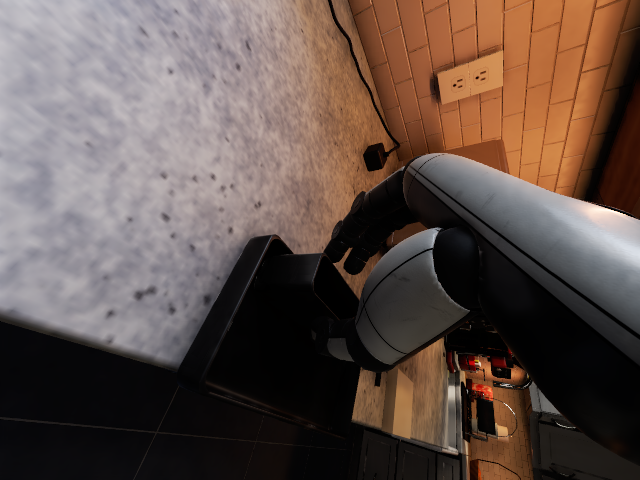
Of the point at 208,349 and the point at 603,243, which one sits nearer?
the point at 603,243

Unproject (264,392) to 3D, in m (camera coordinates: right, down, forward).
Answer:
(-0.051, 0.141, 0.242)

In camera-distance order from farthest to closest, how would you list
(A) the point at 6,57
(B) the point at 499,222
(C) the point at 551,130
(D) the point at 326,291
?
(C) the point at 551,130 → (D) the point at 326,291 → (A) the point at 6,57 → (B) the point at 499,222

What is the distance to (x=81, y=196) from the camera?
14.2 cm

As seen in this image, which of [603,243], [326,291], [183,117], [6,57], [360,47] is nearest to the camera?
[603,243]

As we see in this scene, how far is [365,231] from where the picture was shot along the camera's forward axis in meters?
0.25

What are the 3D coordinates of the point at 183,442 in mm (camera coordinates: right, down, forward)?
(-564, 837, 1079)

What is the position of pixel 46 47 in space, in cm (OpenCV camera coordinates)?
(-14.0, -9.9, 13.4)

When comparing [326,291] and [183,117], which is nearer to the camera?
[183,117]

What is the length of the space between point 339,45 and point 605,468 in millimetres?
2931

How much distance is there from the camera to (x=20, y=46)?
0.414ft

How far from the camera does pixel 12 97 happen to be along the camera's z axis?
4.84 inches

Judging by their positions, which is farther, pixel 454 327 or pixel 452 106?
pixel 452 106

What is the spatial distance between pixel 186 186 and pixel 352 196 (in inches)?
12.17

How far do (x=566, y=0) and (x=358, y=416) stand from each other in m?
0.76

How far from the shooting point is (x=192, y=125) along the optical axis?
202mm

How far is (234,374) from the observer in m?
0.21

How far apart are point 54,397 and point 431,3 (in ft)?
4.47

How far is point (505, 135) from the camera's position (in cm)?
63.4

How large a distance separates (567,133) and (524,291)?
77.6cm

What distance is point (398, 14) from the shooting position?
502 mm

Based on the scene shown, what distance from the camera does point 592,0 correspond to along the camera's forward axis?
0.43m

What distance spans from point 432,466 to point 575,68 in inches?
100.33
